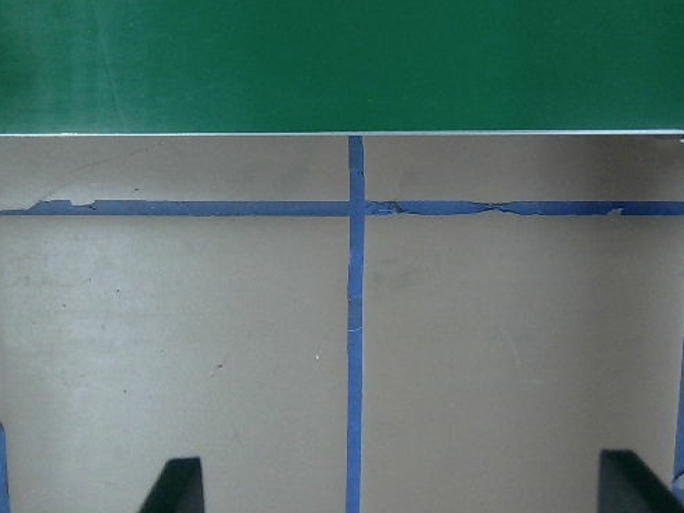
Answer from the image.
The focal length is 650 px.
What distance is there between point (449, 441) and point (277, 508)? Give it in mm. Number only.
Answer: 131
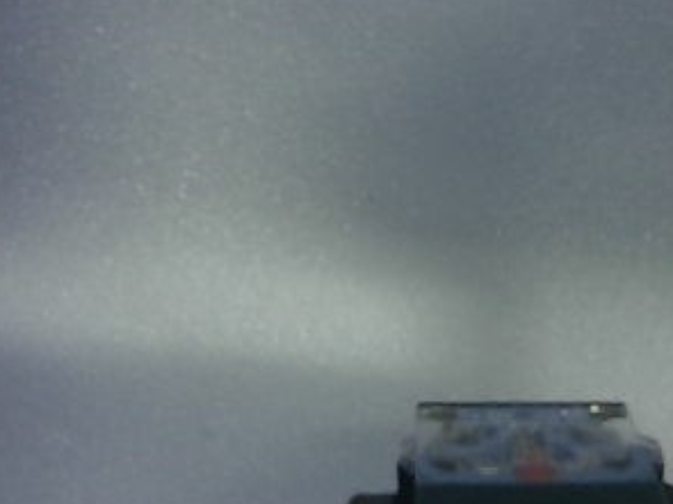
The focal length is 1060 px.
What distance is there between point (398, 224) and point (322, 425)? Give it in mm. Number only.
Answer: 39
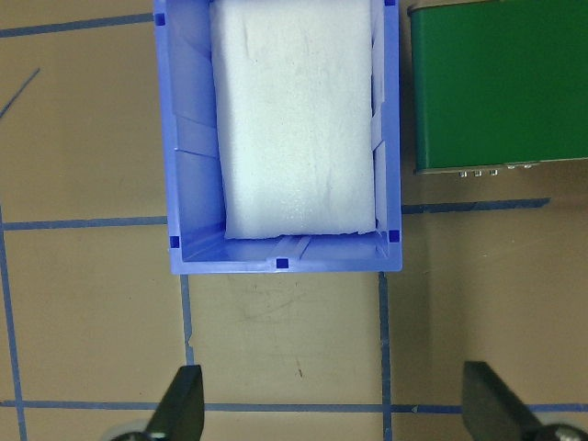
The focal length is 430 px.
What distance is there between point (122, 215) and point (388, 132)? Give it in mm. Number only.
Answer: 344
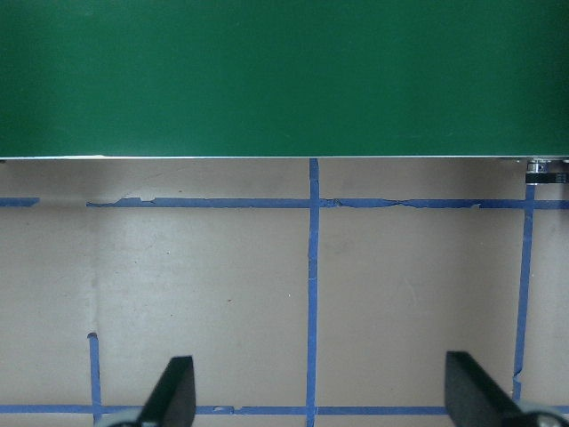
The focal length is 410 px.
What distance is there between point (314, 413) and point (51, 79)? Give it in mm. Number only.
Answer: 439
